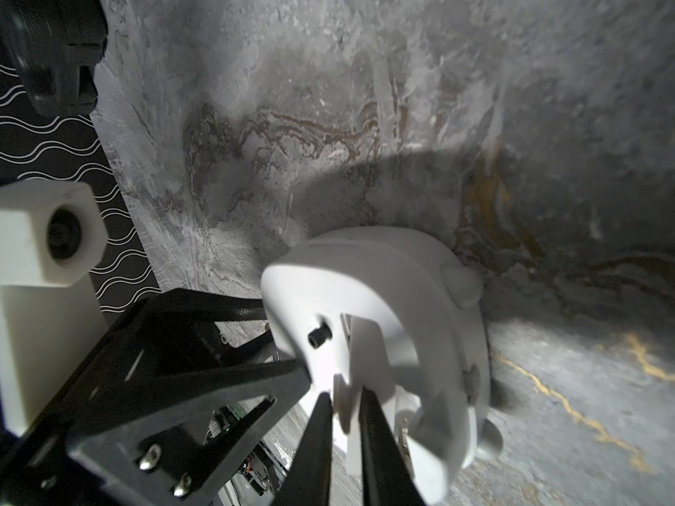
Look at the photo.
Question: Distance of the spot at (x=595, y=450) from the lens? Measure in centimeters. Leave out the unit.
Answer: 8.8

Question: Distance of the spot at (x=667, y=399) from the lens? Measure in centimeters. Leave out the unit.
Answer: 7.1

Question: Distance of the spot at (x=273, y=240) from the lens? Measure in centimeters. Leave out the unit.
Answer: 18.8

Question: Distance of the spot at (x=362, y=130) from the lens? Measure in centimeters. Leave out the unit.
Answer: 11.0

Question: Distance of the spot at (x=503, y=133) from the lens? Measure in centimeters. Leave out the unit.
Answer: 7.7

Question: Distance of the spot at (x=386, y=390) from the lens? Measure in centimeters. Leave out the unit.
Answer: 9.3

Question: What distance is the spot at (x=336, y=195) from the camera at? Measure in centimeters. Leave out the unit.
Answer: 13.3

